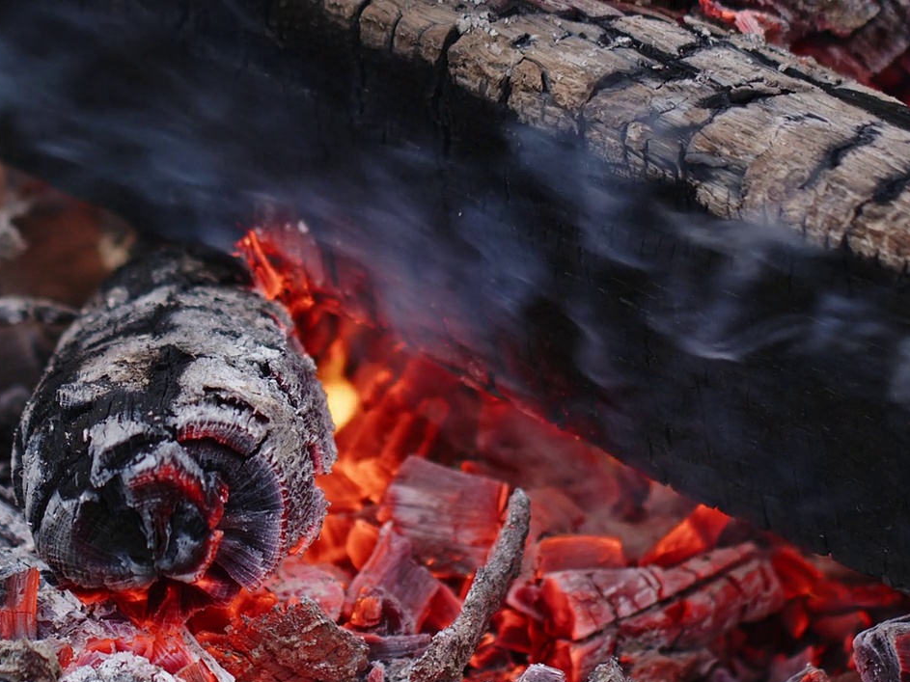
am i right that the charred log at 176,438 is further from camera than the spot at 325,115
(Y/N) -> N
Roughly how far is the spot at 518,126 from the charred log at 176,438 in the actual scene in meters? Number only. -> 0.114
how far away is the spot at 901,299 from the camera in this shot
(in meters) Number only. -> 0.321
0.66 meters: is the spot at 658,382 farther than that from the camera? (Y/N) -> N
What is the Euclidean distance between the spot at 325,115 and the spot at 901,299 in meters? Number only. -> 0.159
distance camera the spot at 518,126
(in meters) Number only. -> 0.363
